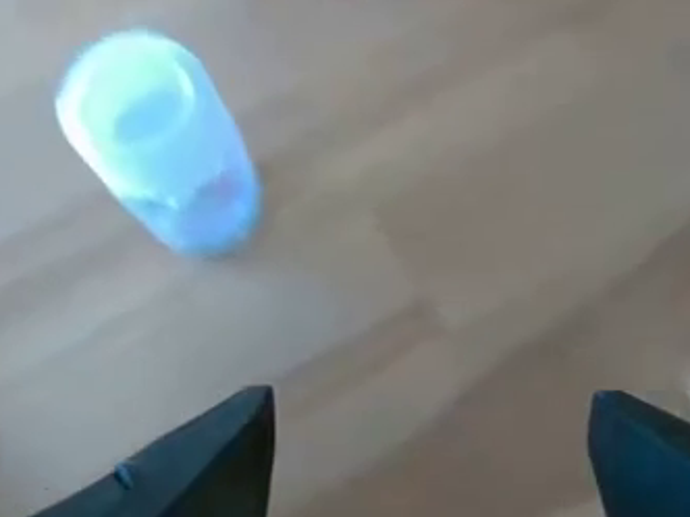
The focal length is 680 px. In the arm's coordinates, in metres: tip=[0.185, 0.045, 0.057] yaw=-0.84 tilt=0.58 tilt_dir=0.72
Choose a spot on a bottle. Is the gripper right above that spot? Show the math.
Bottle: at (142, 111)
Going straight down, the gripper lands at: (421, 440)
Gap right in the picture ≈ -0.062 m
Gap up in the picture ≈ 0.066 m
Picture right, in the arm's axes = (cos(yaw), sin(yaw)) = (cos(-0.84), sin(-0.84)) = (0.667, -0.745)
Picture up, in the arm's axes = (-sin(yaw), cos(yaw)) = (0.745, 0.667)
Move = gap right × picture right + gap up × picture up = -0.062 × (0.667, -0.745) + 0.066 × (0.745, 0.667) = (0.008, 0.090) m
Target = tip + move = (0.185, 0.045) + (0.008, 0.090) = (0.193, 0.135) m
Distance to move = √(0.008² + 0.090²) = 0.090 m
Lined up (within 0.02 m)? 0.090 ≥ 0.02, so no
